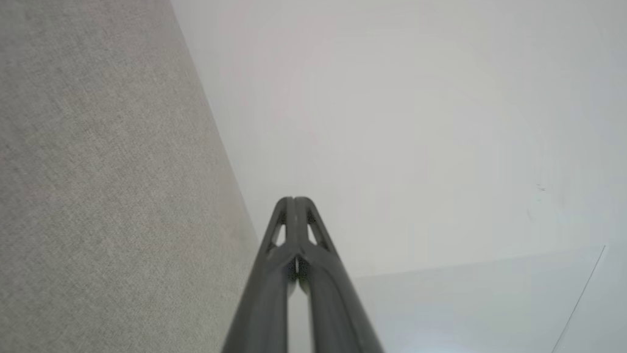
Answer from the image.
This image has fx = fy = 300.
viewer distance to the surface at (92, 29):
20.8 cm.
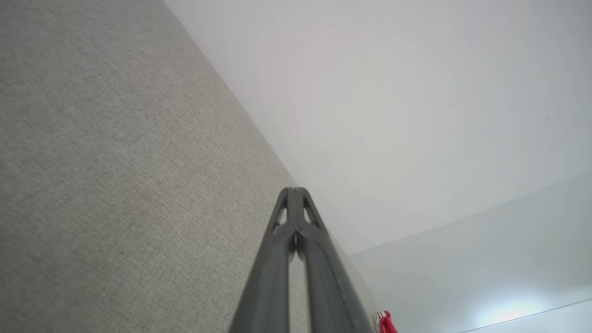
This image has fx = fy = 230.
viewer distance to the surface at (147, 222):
17.7 cm.
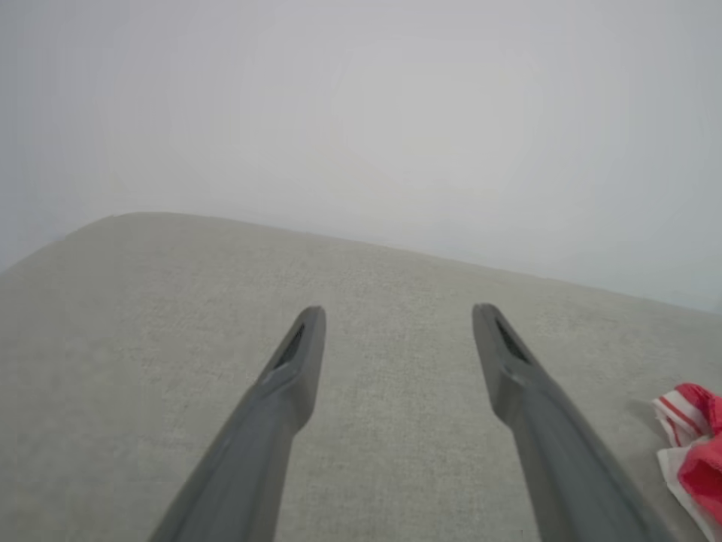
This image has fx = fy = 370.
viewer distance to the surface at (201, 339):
26.3 cm.
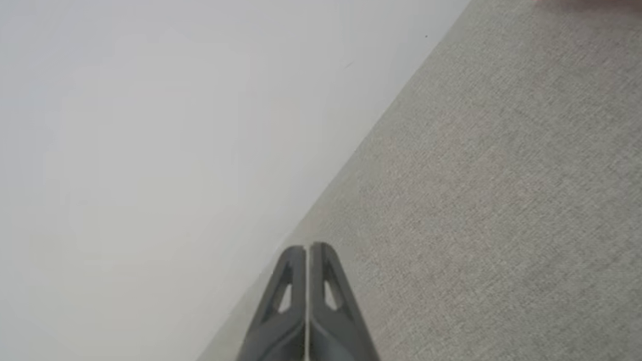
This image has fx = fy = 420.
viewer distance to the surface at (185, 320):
71.0 cm.
